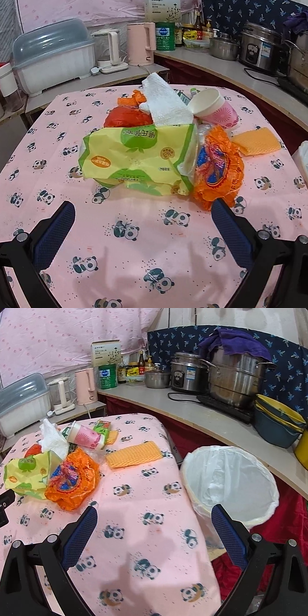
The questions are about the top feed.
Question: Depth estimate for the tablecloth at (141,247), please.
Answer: approximately 19.1 cm

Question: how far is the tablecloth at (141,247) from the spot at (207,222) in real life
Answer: approximately 9.6 cm

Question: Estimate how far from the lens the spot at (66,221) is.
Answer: approximately 9.0 cm

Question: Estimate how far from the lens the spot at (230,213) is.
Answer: approximately 8.9 cm

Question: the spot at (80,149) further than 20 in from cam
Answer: no

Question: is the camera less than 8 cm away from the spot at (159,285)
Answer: no

